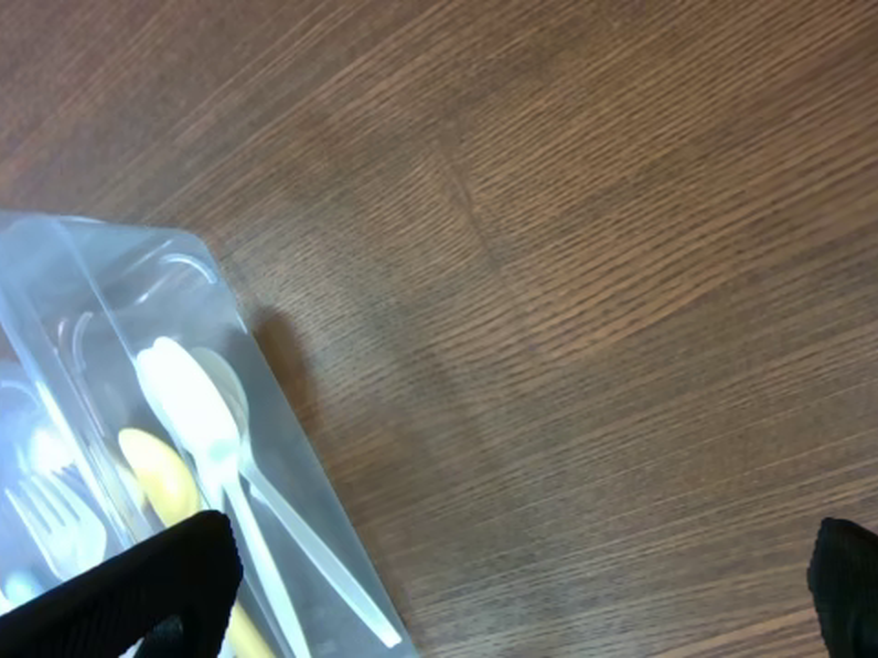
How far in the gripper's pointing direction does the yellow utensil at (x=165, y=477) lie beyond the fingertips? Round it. Around 0.14 m forward.
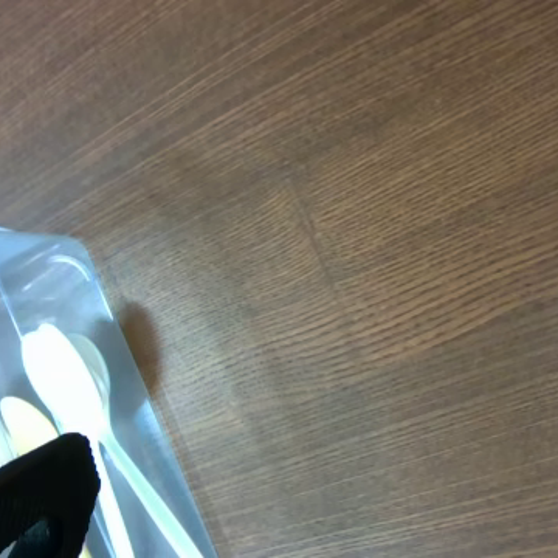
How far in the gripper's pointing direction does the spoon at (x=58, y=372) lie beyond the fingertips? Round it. Around 0.14 m forward.
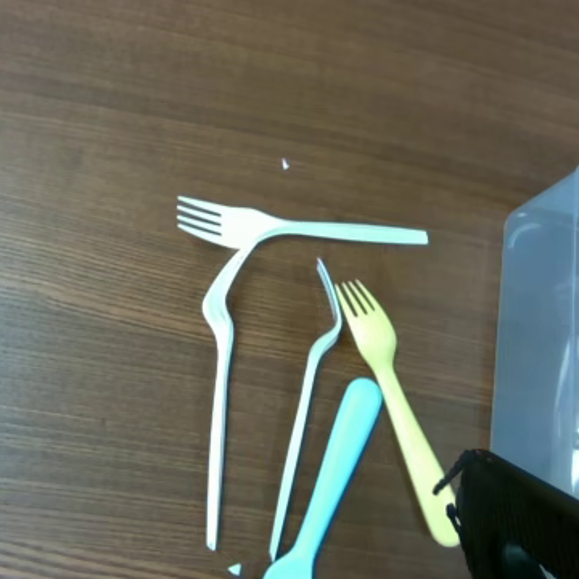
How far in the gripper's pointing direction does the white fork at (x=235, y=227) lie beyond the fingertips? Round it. Around 0.24 m forward.
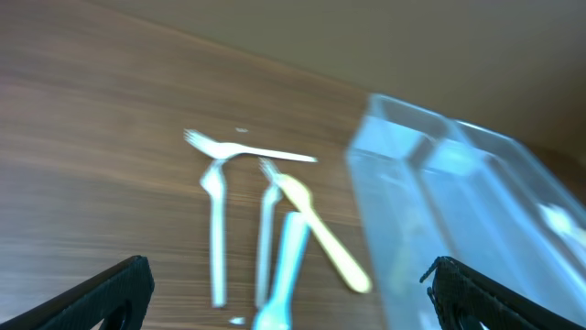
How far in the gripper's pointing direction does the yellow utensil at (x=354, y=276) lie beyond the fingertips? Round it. Around 0.14 m forward.
